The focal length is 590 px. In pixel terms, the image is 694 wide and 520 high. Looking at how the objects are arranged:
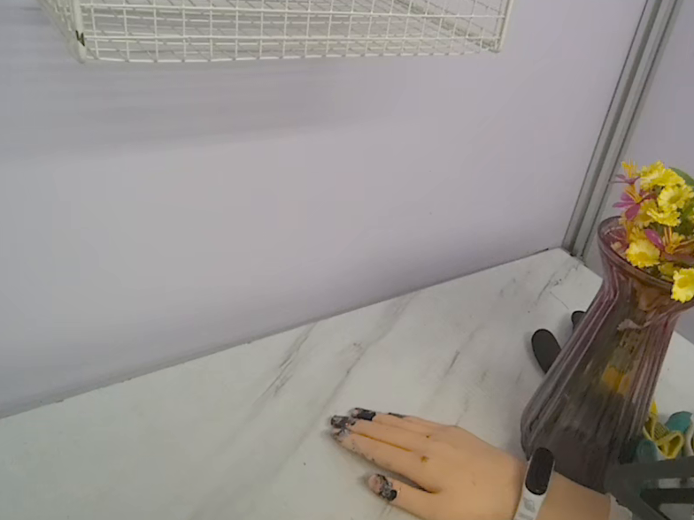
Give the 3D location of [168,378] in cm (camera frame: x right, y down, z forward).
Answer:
(-16.3, 10.5, 56.9)

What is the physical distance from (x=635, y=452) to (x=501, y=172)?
0.37 meters

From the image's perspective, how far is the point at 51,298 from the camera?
52.5cm

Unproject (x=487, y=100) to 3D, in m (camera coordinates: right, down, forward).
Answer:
(0.162, -0.169, 0.679)

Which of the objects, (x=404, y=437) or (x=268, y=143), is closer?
(x=404, y=437)

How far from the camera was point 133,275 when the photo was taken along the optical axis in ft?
1.82

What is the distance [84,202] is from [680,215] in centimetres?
44.9

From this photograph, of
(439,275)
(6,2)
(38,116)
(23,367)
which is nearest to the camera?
(6,2)

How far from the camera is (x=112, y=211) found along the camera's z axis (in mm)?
517

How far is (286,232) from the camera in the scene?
620 mm

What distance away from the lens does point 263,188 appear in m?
0.58

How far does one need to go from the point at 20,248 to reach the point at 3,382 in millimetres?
121

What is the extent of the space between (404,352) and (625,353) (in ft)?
0.81

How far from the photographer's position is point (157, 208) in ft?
1.76

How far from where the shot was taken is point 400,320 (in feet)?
2.23

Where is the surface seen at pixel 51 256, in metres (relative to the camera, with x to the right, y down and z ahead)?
(-0.234, -0.001, 0.509)

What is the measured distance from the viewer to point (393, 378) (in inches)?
23.72

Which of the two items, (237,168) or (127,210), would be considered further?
(237,168)

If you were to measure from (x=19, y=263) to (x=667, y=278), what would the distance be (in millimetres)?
487

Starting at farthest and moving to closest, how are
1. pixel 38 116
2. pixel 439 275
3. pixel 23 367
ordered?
pixel 439 275 → pixel 23 367 → pixel 38 116

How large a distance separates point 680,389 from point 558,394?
24.8 centimetres

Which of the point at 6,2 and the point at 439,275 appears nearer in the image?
the point at 6,2

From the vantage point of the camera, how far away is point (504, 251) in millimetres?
841
